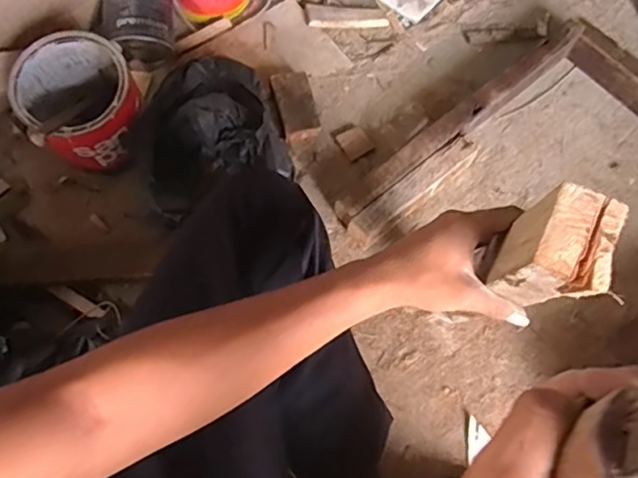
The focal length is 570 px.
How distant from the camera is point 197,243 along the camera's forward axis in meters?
0.522

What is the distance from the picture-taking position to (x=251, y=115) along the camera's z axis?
88.0 centimetres

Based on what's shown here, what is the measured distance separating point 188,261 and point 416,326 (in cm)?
40.4

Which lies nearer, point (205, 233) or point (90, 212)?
point (205, 233)

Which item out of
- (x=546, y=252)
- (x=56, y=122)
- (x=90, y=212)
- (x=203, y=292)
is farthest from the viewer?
(x=90, y=212)

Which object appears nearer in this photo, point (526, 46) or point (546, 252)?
point (546, 252)

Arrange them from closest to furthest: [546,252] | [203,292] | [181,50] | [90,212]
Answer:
[546,252] → [203,292] → [90,212] → [181,50]

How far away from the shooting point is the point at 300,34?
37.93 inches

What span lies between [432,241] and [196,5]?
68.1 centimetres

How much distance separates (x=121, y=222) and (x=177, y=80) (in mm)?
229

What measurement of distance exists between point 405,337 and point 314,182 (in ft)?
0.894

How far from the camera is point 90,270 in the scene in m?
0.788

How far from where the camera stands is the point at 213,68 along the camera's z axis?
34.19 inches

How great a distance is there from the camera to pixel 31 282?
0.779 m

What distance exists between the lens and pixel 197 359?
393 mm

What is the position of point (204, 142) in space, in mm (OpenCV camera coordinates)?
(-173, -148, 851)

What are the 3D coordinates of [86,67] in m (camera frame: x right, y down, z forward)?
(-0.345, -0.255, 0.822)

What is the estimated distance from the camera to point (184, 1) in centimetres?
92.5

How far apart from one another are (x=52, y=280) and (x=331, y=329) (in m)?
0.506

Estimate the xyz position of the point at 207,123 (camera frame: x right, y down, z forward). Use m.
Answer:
(-0.166, -0.173, 0.832)

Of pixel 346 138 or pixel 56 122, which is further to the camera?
pixel 346 138

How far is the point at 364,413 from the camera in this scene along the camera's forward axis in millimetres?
600

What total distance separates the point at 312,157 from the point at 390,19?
0.316 meters
